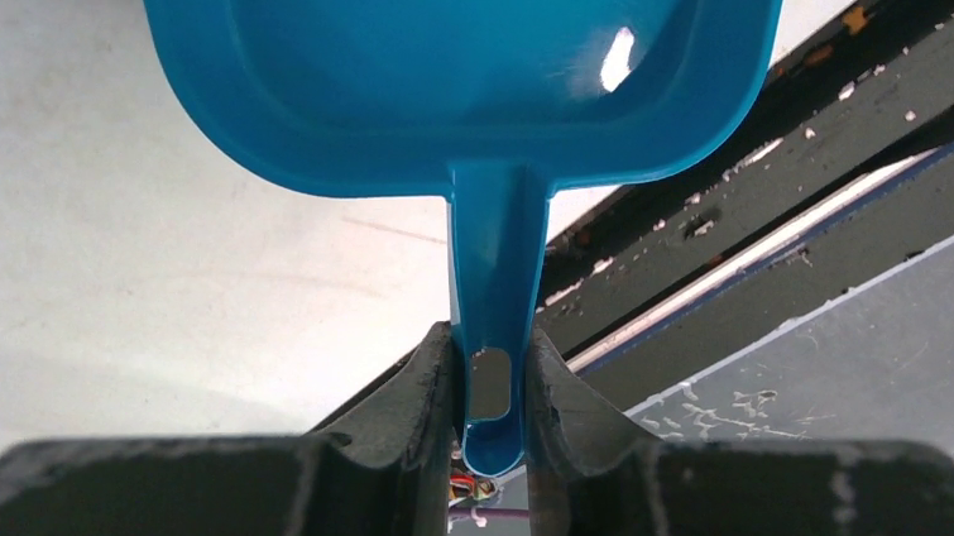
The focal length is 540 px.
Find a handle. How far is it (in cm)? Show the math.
Location: (497, 210)
Endpoints: (451, 316), (531, 321)
Size in pixels = √((531 - 451)² + (321 - 316)²) = 80 px
Real size ≈ 1.8 cm
Distance = focal length · real size / size in pixels = 540 · 1.8 / 80 = 12.2 cm
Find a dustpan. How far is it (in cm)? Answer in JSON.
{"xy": [485, 87], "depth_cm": 12.2}
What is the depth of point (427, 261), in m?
0.228
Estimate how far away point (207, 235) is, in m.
0.203
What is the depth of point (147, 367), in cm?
25.5
